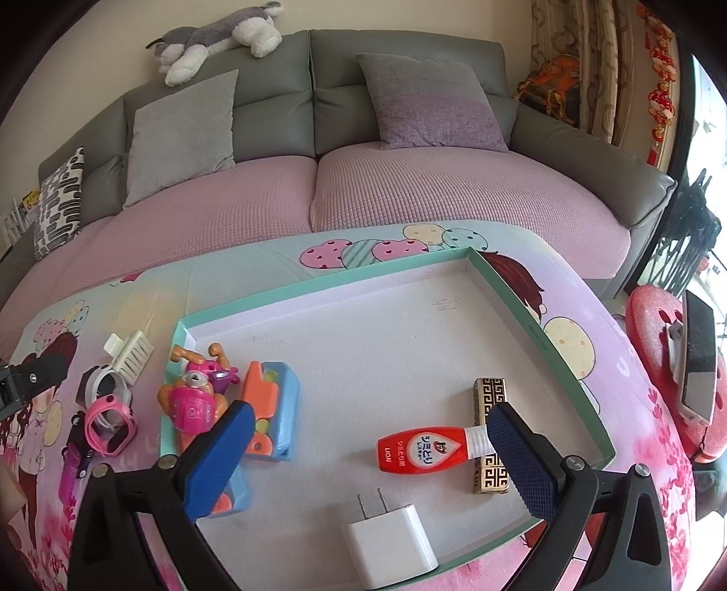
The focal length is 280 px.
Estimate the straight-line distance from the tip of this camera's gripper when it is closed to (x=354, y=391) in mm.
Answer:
70

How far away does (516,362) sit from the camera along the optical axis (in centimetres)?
20.3

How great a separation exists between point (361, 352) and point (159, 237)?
1.544 ft

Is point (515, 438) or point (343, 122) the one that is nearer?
point (515, 438)

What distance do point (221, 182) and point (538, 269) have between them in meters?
0.670

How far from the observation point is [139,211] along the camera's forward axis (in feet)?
1.684

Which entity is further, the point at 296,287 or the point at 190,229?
the point at 190,229

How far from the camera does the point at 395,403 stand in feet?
0.622

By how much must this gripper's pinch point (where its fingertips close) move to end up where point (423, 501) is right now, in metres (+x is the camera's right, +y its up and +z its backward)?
(0.032, -0.074, -0.015)

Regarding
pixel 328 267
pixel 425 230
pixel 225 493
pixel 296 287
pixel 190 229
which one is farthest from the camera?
pixel 190 229

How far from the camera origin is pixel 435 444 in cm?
14.2

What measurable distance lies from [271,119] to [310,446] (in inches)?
35.78

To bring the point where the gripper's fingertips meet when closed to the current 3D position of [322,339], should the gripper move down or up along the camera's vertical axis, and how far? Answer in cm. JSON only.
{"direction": "up", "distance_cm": 2.1}

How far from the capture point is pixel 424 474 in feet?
0.463

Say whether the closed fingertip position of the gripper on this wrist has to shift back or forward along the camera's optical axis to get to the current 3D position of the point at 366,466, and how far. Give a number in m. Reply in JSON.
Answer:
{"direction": "forward", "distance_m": 0.032}

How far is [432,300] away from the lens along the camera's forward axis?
0.251 meters

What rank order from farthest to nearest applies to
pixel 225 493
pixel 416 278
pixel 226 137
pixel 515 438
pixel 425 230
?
pixel 226 137
pixel 425 230
pixel 416 278
pixel 225 493
pixel 515 438

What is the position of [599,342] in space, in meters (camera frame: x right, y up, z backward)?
(0.224, -0.021, -0.204)

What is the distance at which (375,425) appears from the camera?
180 mm

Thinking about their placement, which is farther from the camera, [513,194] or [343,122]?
[343,122]

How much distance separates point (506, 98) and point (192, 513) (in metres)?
1.297

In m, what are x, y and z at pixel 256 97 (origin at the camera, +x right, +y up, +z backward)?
(-0.368, 0.737, -0.645)

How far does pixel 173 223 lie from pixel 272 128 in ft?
1.588

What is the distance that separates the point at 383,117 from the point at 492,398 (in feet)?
2.457

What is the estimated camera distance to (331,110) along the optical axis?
68.9cm

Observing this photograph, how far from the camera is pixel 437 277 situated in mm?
269

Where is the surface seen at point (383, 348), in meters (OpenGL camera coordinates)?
(0.012, -0.022, -0.220)
